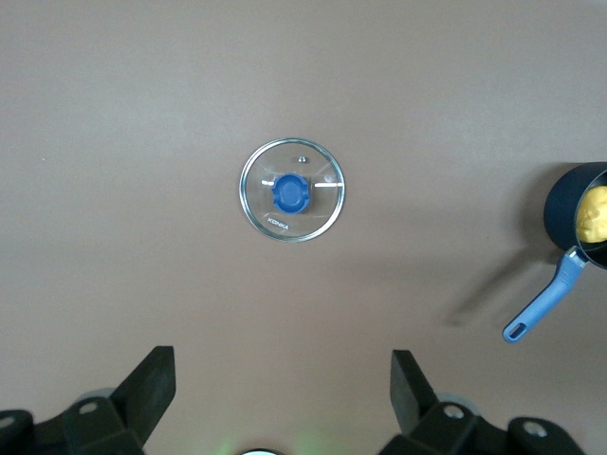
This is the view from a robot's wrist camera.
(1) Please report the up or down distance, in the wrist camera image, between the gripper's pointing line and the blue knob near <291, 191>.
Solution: Up 0.087 m.
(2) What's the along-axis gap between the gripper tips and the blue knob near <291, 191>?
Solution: 0.405 m.
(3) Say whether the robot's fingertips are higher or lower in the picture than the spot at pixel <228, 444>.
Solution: Higher.
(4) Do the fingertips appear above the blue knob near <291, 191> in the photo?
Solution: No.
